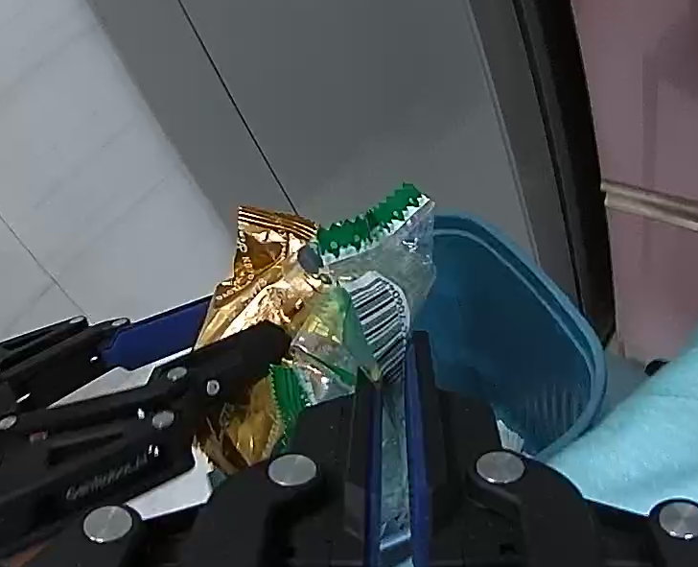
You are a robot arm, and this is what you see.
[request] For this image, is the camera closer to pixel x=81, y=77 or not, when compared with pixel x=559, y=318?
[reply] no
[request] how far pixel x=559, y=318 from pixel x=66, y=342
Report lengths in centimeters. Reply in plain English.
[reply] As the crow flies, pixel x=559, y=318 to pixel x=66, y=342 is 23.2 cm.
[request] How much is the distance from pixel x=81, y=77 to pixel x=50, y=92? Report lengths in centimeters. Reply in plain English.
[reply] The segment joining pixel x=81, y=77 and pixel x=50, y=92 has a length of 7.3 cm.
[request] Okay, pixel x=540, y=215 versus pixel x=50, y=92: which one's closer to the camera? Reply in plain English.
[reply] When pixel x=540, y=215 and pixel x=50, y=92 are compared by distance to the camera, the closer is pixel x=540, y=215.
[request] Depth comparison between pixel x=30, y=85 and pixel x=66, y=342: which is farther? Reply in plain English.
[reply] Of pixel x=30, y=85 and pixel x=66, y=342, the camera is farther from pixel x=30, y=85.
[request] Estimate depth: pixel x=118, y=73. Report lengths in centimeters. Reply in plain English.
[reply] The camera sees pixel x=118, y=73 at a depth of 112.2 cm.
[request] how far away is pixel x=540, y=215 from pixel x=30, y=85
Report lengths in centimeters. Reply in plain English.
[reply] Pixel x=540, y=215 lies at a distance from pixel x=30, y=85 of about 97.4 cm.
